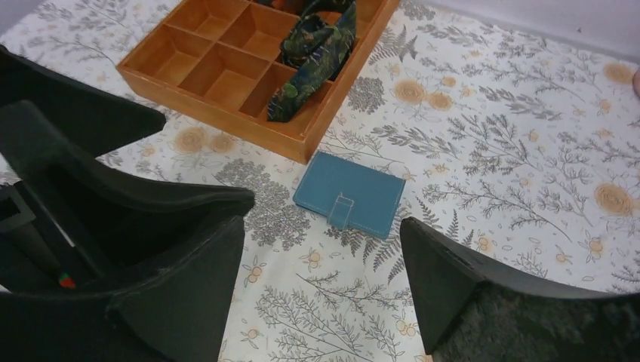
1. In the camera frame (x right, y down, z forward), what are the coordinates of the dark blue-green leaf-patterned necktie if the origin is placed at the point where the gripper's fingertips meet? Use centimeters.
(-0.7, -17.3, 21.7)
